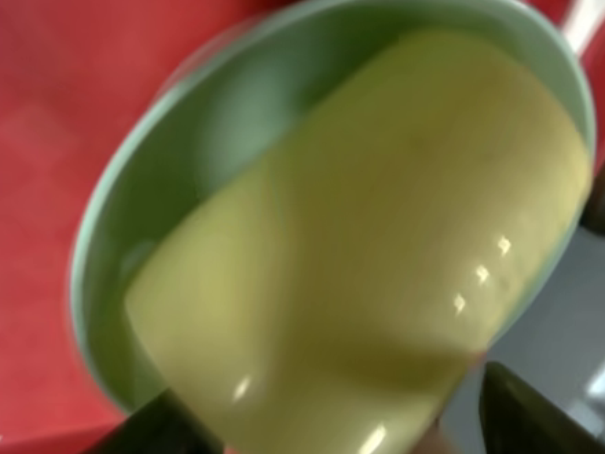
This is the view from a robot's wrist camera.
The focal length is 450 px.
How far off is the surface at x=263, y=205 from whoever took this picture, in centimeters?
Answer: 7.4cm
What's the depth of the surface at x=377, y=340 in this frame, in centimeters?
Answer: 7.4cm
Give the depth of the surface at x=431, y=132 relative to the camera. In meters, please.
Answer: 0.074m
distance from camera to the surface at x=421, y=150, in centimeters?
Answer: 7.5cm
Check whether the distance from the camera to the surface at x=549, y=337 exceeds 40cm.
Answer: no
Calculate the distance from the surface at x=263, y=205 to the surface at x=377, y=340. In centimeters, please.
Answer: 2.9cm
